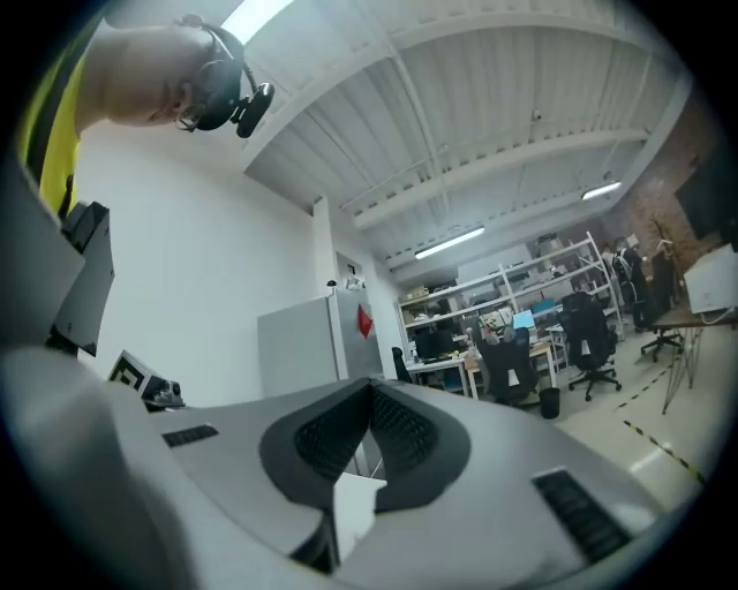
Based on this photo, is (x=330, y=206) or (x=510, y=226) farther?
(x=510, y=226)

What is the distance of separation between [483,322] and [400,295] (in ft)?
8.375

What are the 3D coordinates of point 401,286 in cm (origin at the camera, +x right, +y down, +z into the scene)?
(79.8, -13.9, 424.9)

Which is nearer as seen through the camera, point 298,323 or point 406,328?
point 298,323

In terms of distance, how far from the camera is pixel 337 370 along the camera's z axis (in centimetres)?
68.2

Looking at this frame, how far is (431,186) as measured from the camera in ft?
5.938

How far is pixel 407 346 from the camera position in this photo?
3071mm

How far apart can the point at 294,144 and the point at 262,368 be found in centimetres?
180.0

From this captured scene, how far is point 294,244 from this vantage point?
1.511 metres

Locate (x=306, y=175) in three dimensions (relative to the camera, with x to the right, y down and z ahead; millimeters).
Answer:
(-665, -1222, 1573)

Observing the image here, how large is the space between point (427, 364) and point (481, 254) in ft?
8.103

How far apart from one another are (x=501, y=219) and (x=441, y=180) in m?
2.033

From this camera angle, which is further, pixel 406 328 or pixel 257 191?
pixel 406 328

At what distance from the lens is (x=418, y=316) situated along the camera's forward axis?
3.189 m

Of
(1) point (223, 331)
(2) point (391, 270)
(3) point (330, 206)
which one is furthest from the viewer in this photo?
(2) point (391, 270)

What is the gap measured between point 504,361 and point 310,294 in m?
1.916

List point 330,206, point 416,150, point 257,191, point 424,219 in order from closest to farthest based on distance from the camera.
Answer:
point 257,191
point 416,150
point 330,206
point 424,219

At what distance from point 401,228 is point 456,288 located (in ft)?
4.533

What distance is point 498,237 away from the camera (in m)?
2.941

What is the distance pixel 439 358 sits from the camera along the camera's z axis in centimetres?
255.3

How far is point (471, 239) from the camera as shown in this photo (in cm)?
322.6

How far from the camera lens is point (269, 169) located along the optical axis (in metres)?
1.377

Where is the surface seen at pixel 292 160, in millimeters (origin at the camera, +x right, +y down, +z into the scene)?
(-746, -1271, 1370)
